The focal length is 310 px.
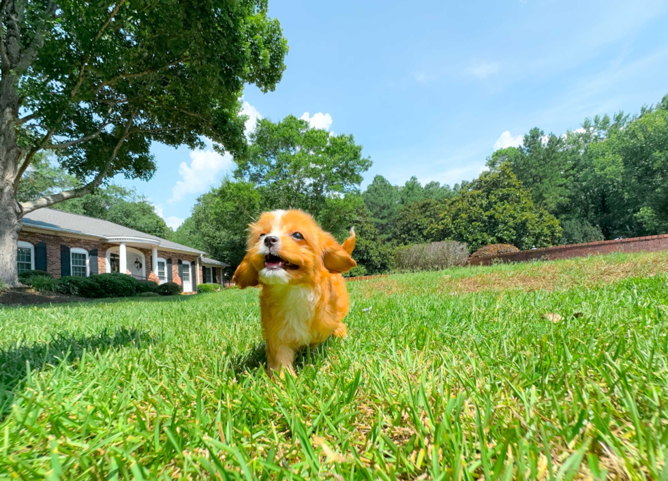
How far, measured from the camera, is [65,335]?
2953 millimetres

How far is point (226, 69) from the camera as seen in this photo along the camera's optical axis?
10.1 m

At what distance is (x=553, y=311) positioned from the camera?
2.78 m

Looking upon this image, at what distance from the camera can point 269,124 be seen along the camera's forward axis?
27031mm

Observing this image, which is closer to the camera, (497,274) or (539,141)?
(497,274)

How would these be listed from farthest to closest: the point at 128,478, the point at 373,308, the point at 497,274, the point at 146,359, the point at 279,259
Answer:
the point at 497,274, the point at 373,308, the point at 146,359, the point at 279,259, the point at 128,478

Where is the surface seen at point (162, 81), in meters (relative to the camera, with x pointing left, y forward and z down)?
(6.36, 11.48, -5.90)

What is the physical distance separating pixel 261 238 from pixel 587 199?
4502 centimetres

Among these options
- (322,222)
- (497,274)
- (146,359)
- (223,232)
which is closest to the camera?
(146,359)

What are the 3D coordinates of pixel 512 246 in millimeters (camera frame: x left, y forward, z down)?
(-9250, 16062, 336)

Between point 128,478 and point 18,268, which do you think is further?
point 18,268

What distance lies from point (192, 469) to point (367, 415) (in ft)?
2.23

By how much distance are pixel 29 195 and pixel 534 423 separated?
3936 cm

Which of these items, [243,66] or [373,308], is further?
[243,66]

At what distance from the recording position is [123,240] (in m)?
21.8

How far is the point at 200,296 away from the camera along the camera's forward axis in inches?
473

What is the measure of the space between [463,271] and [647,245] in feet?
25.1

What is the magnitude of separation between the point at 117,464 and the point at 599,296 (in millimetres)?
4312

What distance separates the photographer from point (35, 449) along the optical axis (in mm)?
1143

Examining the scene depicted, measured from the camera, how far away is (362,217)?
123ft

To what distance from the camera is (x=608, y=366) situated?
141 centimetres

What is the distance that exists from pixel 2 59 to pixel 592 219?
4642 cm

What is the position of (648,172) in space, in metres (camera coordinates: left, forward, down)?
(-29.46, 28.98, -6.35)
